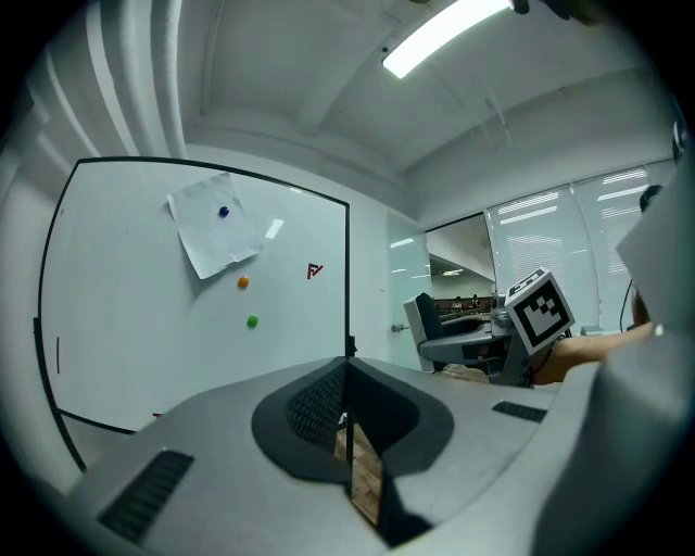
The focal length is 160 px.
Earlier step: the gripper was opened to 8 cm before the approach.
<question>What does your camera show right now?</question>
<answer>It shows a wide fisheye view of a white room with a whiteboard on the left, an office chair and glass panels on the right, and part of a grey device in the foreground.</answer>
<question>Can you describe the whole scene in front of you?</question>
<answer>A whiteboard with a sheet of paper and some round magnets stands on the left of a white room. On the right are an office chair, a cube with a black-and-white marker pattern, part of a person's bare limb and some glass panels. A long light is on overhead, and grey and black gripper hardware fills the bottom of the view.</answer>
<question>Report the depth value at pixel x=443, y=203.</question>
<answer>I'd estimate 6.9 ft.</answer>
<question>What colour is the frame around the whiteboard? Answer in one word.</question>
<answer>Black</answer>
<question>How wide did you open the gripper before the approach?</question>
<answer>I opened the gripper to 8 cm before the approach.</answer>
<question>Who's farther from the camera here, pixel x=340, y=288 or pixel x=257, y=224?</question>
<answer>Pixel x=340, y=288, by depth.</answer>
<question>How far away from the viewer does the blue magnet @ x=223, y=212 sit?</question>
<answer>The depth is 1.4 ft.</answer>
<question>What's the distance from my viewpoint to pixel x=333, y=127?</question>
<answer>About 5.8 ft from the camera.</answer>
